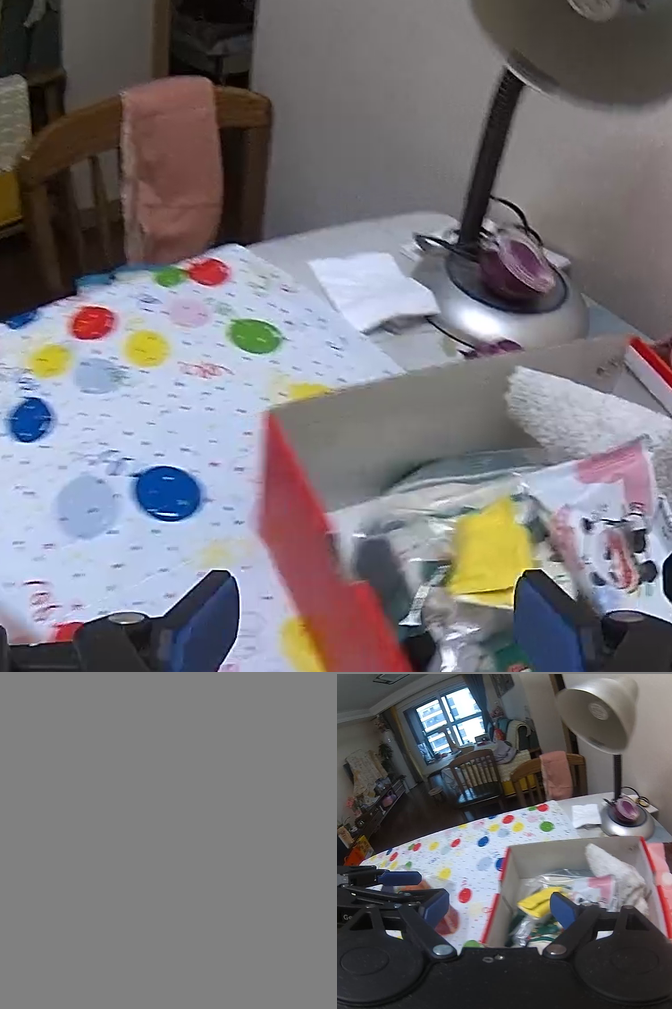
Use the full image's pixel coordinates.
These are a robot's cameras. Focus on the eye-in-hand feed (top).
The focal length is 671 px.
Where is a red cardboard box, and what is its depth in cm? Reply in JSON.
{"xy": [327, 553], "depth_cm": 31.0}
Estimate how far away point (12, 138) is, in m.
1.534
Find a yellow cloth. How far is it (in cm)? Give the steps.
Location: (488, 544)
Edges: (452, 545), (535, 556)
Size in pixels = √((535 − 452)² + (556 − 545)²) = 84 px
Real size ≈ 4.4 cm
Distance from the camera = focal length × real size ÷ size in pixels = 671 × 4.4 ÷ 84 = 35.1 cm
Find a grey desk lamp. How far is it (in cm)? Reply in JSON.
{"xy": [581, 8], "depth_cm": 34.3}
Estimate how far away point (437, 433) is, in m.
0.438
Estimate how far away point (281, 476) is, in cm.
35.1
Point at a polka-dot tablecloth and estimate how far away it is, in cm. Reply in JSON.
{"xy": [28, 419], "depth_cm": 46.0}
